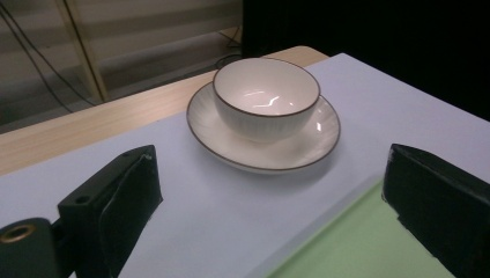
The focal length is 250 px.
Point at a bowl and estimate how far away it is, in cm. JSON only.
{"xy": [266, 88], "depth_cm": 31.8}
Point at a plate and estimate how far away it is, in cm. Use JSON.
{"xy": [281, 156], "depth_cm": 28.3}
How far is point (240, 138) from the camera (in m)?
0.30
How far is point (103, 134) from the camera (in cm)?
32.4
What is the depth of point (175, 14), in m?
1.35
